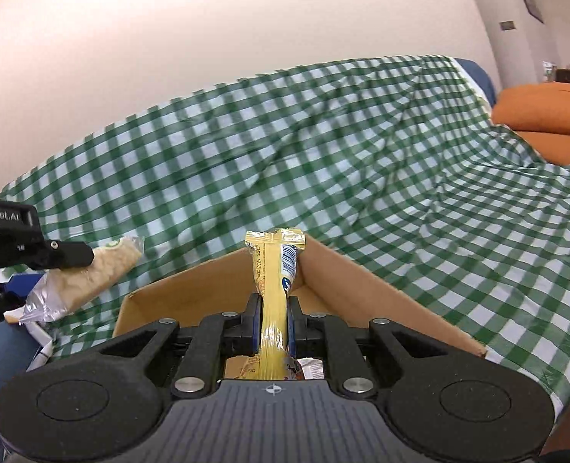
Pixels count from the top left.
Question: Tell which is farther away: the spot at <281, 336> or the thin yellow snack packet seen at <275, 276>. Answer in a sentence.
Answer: Comparing the thin yellow snack packet seen at <275, 276> and the spot at <281, 336>, the more distant object is the thin yellow snack packet seen at <275, 276>.

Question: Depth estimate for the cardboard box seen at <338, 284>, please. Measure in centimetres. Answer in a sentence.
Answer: In camera coordinates, the cardboard box seen at <338, 284> has a depth of 34.5 centimetres.

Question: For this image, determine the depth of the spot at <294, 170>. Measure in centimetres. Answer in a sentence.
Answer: From the viewpoint of this photo, the spot at <294, 170> is 68.9 centimetres away.

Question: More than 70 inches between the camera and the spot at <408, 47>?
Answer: No

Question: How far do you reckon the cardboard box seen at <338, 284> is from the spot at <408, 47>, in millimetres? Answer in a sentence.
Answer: The cardboard box seen at <338, 284> and the spot at <408, 47> sit about 1030 millimetres from each other.

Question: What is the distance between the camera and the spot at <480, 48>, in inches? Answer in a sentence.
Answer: Relative to the camera, the spot at <480, 48> sits at a depth of 43.3 inches.

